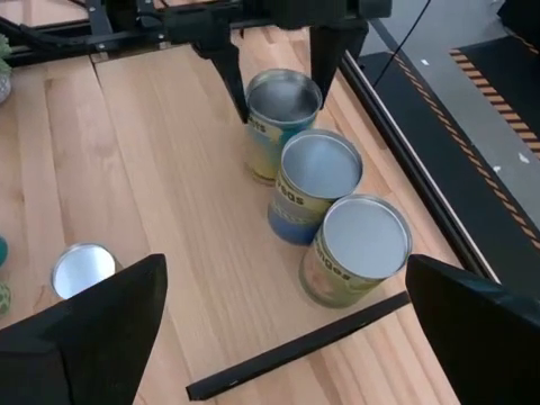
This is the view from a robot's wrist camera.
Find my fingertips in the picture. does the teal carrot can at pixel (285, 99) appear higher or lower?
Higher
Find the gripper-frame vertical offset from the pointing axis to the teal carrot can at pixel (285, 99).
2.9 cm up
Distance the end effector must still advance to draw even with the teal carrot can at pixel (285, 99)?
Around 24.7 cm
